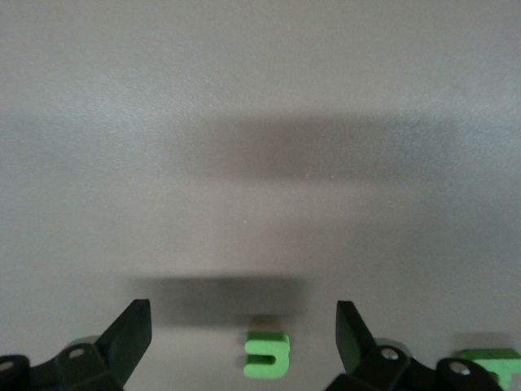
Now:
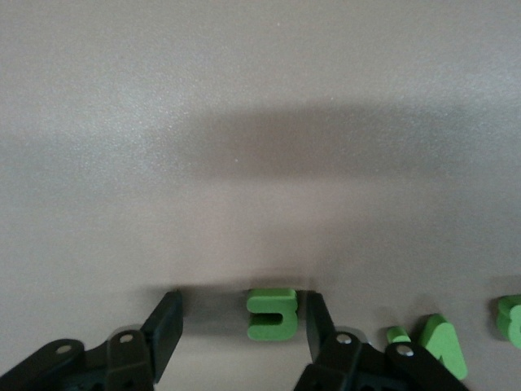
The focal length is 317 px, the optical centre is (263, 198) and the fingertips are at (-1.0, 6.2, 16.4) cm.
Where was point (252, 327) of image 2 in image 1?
[248, 365]
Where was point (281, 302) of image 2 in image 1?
[275, 346]
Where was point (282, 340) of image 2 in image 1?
[274, 378]
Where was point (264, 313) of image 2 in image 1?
[259, 354]
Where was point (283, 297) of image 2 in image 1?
[277, 342]
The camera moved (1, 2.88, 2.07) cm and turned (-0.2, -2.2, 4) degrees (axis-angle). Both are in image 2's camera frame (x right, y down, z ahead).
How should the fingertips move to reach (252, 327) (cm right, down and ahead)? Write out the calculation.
In image 1: (248, 365)
Lens distortion: small
Corrected for the turn = (248, 365) rotated by (0.2, 2.2, -4) degrees = (272, 364)
Parallax in y = 364 − 327 = 37 px
Pixels from centre = 364 − 198 = 166 px
Depth = (focal length × move down − pixels from centre × move ahead) / parallax = (317 × 2.88 − 166 × 2.07) / 37 = (912.96 − 343.62) / 37 = 569.34 / 37 = 15.4 cm
Right of the camera = (x − centre x) × depth / focal length = (252 − 263) × 15.4 / 317 = -0.5 cm
Down from the camera = (y − centre y) × depth / focal length = (327 − 198) × 15.4 / 317 = 6.3 cm
Offset = (right, down, depth) − fingertips = (-0.5, 6.3, 15.4) − (-1.0, 6.2, 16.4) = (0.5, 0.1, -1.0) cm
Between the fingers? yes
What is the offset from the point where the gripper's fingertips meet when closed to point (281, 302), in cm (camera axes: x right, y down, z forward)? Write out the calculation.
In image 1: (275, 346)
Lens distortion: small
Corrected for the turn = (275, 346) rotated by (0.2, 2.2, -4) degrees = (297, 343)
Parallax in y = 343 − 302 = 41 px
Pixels from centre = 343 − 198 = 145 px
Depth = (focal length × move down − pixels from centre × move ahead) / parallax = (317 × 2.88 − 145 × 2.07) / 41 = (912.96 − 300.15) / 41 = 612.81 / 41 = 14.9 cm
Right of the camera = (x − centre x) × depth / focal length = (281 − 263) × 14.9 / 317 = 0.8 cm
Down from the camera = (y − centre y) × depth / focal length = (302 − 198) × 14.9 / 317 = 4.9 cm
Offset = (right, down, depth) − fingertips = (0.8, 4.9, 14.9) − (-1.0, 6.2, 16.4) = (1.8, -1.3, -1.5) cm
Between the fingers? maybe
